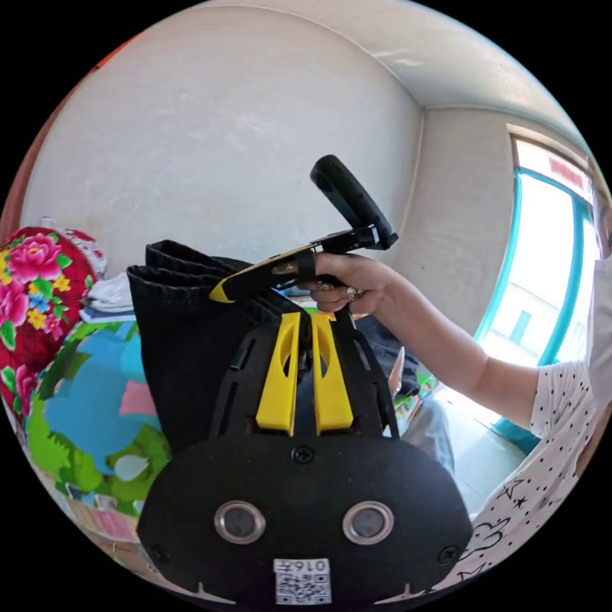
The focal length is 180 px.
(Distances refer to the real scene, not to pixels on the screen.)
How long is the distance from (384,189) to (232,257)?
63.72 inches

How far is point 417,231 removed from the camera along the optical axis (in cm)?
178.0

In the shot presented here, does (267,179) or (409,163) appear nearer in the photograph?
(267,179)

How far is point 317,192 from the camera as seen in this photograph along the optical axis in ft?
4.033

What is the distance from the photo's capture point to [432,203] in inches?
61.05

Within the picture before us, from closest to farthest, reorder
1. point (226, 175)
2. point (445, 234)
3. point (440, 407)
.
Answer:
point (440, 407) → point (226, 175) → point (445, 234)

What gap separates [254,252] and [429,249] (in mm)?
1821

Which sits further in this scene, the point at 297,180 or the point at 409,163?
the point at 409,163

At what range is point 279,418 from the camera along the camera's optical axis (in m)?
0.060

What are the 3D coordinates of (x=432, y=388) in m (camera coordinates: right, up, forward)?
(0.506, -0.326, 0.568)

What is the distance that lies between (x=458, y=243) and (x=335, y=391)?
2.163 meters

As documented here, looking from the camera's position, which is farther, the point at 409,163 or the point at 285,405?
the point at 409,163

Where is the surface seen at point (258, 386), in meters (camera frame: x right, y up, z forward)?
(-0.020, -0.034, 0.071)

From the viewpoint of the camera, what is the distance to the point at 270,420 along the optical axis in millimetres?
60

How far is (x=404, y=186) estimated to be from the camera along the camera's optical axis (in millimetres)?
1656

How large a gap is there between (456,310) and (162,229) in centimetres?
254.3

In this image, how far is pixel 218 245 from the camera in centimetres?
105.7

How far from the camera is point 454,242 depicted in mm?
1435

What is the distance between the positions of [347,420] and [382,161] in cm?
211.6

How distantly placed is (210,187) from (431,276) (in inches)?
85.28

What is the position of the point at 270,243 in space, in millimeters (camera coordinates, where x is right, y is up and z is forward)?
(-250, 448, 1237)

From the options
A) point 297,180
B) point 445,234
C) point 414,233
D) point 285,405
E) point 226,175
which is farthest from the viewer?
point 414,233

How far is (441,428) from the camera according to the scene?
1.393 ft
